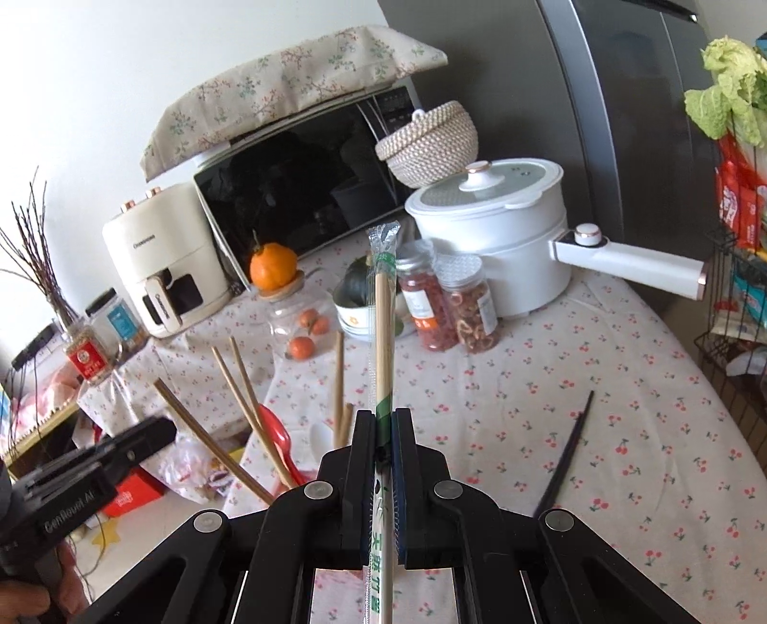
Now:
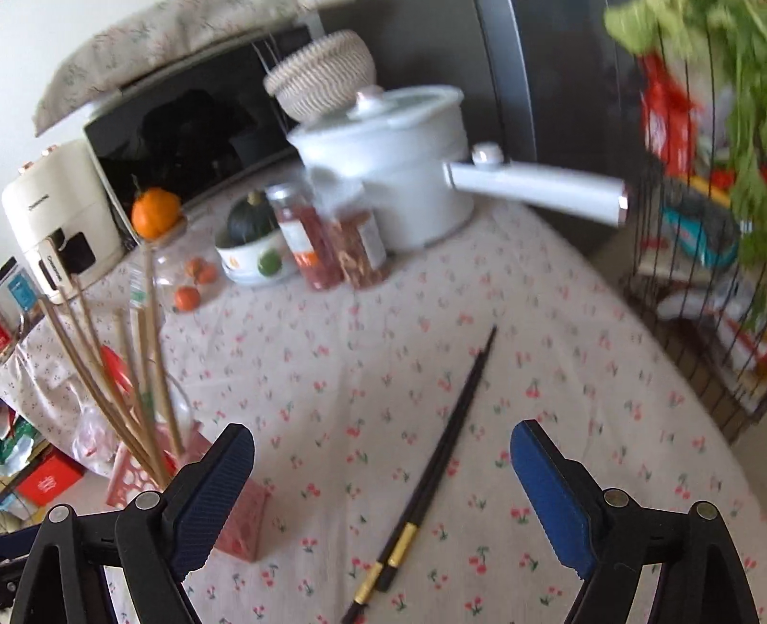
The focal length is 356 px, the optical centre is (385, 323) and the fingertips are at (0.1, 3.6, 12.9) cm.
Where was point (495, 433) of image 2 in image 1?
[591, 483]
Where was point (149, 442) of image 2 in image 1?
[290, 479]
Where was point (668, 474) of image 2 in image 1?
[722, 517]
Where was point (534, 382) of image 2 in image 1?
[623, 440]
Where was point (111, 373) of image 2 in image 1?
[264, 417]
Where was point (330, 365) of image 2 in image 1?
[450, 421]
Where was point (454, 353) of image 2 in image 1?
[558, 414]
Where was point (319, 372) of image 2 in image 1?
[440, 427]
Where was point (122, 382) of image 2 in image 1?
[278, 426]
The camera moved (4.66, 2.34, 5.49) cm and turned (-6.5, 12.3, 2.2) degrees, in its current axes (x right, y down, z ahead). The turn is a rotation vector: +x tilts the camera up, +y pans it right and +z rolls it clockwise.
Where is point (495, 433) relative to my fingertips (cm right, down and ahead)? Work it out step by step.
Match in image 1: (591, 483)
Lens distortion: too large to triangulate
Estimated depth ≈ 25.3 cm
Right of the camera ≈ 8.5 cm
Down from the camera ≈ 8.4 cm
Offset = (right, down, depth) − fingertips = (8.5, 8.4, 25.3) − (0.1, 3.6, 12.9) = (8.4, 4.8, 12.4) cm
Between the fingers? no
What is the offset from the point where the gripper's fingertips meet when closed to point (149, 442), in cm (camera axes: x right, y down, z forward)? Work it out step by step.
Match in image 1: (290, 479)
Lens distortion: too large to triangulate
Estimated depth ≈ 19.9 cm
Right of the camera ≈ -16.5 cm
Down from the camera ≈ 8.4 cm
Offset = (right, down, depth) − fingertips = (-16.5, 8.4, 19.9) − (0.1, 3.6, 12.9) = (-16.6, 4.8, 7.0) cm
Between the fingers? no
